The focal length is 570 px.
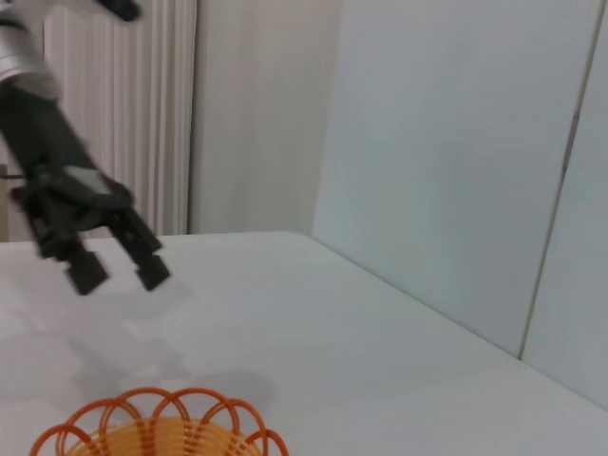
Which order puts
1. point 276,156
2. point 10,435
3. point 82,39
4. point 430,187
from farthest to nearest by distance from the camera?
point 82,39, point 276,156, point 430,187, point 10,435

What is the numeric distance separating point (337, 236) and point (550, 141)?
0.368 m

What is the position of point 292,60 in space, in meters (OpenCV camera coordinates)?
(-0.031, -0.294, 1.004)

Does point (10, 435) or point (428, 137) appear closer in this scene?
point (10, 435)

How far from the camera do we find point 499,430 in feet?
1.377

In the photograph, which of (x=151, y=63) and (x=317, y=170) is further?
(x=151, y=63)

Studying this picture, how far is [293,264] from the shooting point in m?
0.742

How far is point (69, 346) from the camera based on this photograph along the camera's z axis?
0.474m

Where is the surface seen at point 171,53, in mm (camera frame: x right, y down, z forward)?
(-345, -437, 1441)

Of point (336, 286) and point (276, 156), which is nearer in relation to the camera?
point (336, 286)

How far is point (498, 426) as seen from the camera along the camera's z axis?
426mm

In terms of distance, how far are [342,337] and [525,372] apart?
0.544ft

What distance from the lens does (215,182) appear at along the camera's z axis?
139.2 centimetres

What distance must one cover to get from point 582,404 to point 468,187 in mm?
230

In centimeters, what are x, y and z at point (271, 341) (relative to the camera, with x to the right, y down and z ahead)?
(-3.5, 10.1, 51.9)

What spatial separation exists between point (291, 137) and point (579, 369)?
649mm

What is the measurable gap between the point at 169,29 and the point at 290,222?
684 mm

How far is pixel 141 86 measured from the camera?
1.444 meters

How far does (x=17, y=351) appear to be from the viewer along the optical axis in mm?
457

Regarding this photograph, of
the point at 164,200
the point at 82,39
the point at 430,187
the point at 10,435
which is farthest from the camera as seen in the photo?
the point at 164,200

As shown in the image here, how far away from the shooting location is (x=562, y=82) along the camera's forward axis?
0.503 metres

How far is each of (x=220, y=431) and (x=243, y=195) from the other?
92.5cm

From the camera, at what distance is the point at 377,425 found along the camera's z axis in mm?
410
